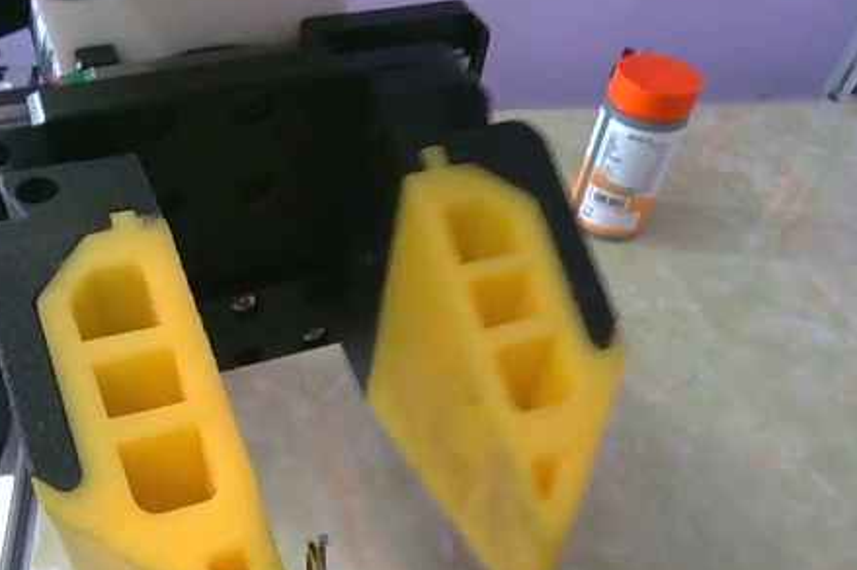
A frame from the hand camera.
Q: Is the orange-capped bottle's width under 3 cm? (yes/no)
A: no
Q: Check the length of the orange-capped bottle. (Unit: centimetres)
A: 11.7
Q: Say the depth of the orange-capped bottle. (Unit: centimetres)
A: 46.5
